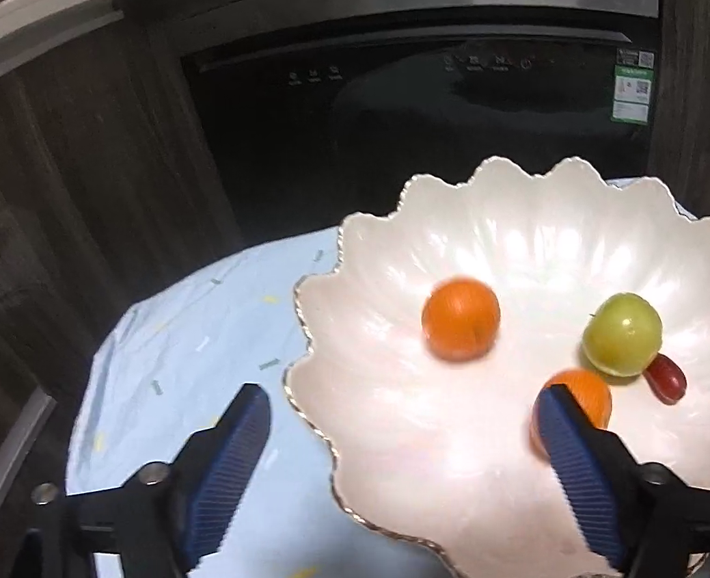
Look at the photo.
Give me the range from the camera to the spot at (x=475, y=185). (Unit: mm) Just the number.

293

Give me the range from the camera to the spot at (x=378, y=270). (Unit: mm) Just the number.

269

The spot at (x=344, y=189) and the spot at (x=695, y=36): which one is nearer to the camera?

spot at (x=695, y=36)

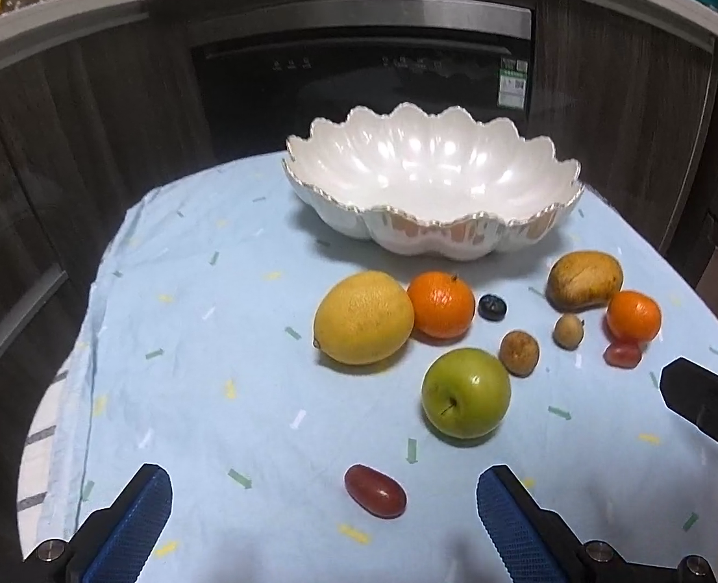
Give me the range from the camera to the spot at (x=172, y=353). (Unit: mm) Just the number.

259

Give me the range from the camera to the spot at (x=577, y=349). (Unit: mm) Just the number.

255

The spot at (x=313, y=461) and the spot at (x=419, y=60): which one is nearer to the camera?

spot at (x=313, y=461)

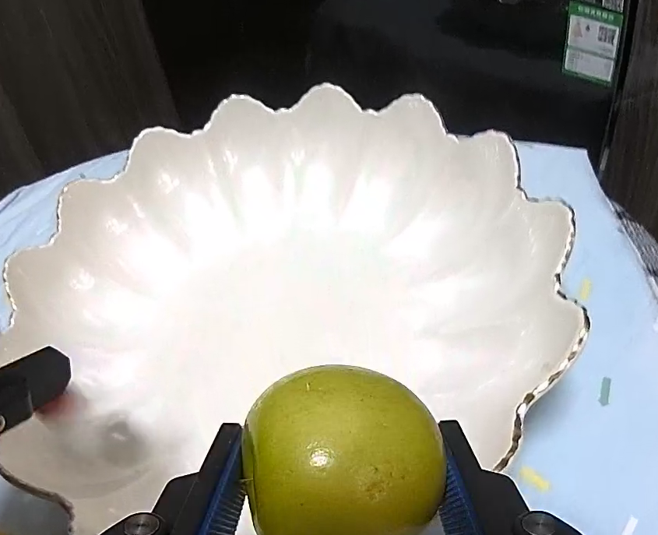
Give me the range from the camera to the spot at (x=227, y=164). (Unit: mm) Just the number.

308

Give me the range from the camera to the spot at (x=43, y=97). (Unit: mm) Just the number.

541

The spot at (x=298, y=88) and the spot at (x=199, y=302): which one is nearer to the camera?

spot at (x=199, y=302)

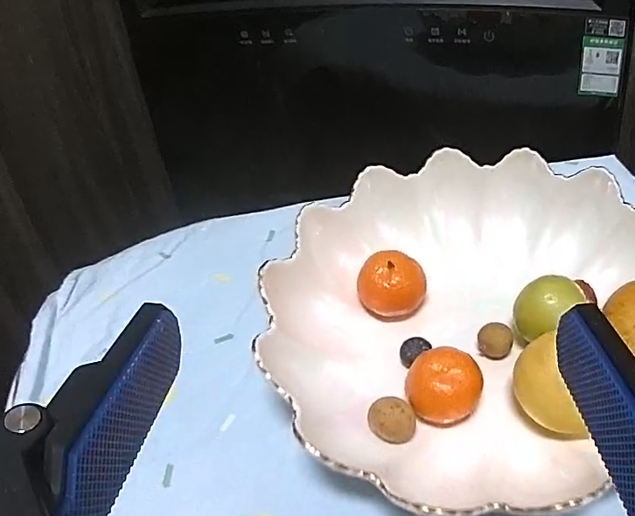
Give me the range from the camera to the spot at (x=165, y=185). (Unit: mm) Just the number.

776

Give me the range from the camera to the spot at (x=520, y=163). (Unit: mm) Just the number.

390

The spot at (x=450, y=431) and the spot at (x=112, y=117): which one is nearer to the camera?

spot at (x=450, y=431)

